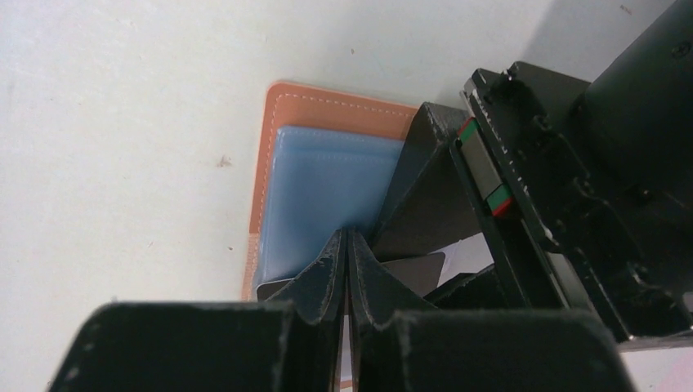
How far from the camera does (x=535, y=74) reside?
0.340 feet

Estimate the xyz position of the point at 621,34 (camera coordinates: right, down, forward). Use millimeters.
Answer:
(134, -80, 172)

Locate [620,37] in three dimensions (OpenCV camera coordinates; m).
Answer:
(0.134, -0.078, 0.172)

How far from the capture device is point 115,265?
0.125m

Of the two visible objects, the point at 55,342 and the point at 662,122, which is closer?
the point at 662,122

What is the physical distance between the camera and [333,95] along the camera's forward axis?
0.127m

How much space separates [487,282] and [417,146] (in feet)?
0.183

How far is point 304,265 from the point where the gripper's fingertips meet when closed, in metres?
0.022

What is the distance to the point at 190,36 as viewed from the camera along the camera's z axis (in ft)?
0.343

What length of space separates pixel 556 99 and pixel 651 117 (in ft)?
0.083

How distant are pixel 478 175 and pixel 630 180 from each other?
3.3 centimetres

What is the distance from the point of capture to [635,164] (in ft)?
0.258

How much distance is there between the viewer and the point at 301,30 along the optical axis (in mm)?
116

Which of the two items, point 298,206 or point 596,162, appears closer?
point 596,162

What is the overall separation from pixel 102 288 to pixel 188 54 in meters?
0.089

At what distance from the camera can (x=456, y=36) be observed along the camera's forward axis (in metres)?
0.138

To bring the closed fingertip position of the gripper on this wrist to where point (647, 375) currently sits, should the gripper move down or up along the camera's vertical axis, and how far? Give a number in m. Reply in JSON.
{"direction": "down", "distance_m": 0.209}

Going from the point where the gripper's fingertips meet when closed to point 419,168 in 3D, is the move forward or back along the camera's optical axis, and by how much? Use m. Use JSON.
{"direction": "back", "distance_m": 0.030}

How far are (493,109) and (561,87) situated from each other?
29 millimetres

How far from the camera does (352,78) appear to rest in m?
0.129

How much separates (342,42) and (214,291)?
0.362 feet

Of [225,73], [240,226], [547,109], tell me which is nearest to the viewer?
[547,109]

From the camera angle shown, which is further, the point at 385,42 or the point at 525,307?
the point at 385,42

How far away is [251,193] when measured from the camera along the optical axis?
5.24 inches

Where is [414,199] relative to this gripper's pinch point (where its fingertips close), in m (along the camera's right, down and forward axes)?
(0.025, -0.016, -0.023)

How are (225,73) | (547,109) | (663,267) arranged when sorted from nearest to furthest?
(663,267)
(547,109)
(225,73)

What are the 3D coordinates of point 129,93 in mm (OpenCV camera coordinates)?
(-66, -31, 105)
